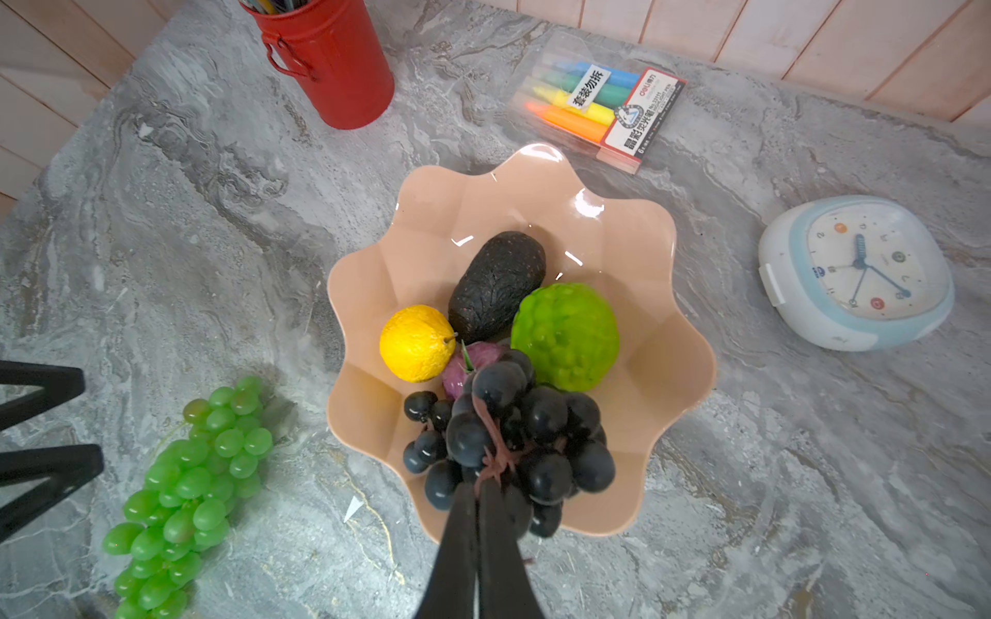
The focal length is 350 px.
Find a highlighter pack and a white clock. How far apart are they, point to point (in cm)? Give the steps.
Highlighter pack: pixel (600, 108), depth: about 31.6 cm
White clock: pixel (858, 274), depth: about 23.2 cm
Offset in the image plane: about 20.5 cm
Depth offset = 31.6 - 23.2 = 8.4 cm
Straight-line distance = sqrt(offset in the image plane^2 + depth offset^2) = sqrt(20.5^2 + 8.4^2) = 22.2 cm
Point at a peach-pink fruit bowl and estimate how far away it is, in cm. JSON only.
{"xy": [482, 203], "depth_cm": 28.3}
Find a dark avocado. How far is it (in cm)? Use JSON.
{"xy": [496, 287], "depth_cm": 24.4}
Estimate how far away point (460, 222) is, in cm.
28.9
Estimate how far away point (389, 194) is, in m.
0.35
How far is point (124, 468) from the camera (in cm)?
30.9
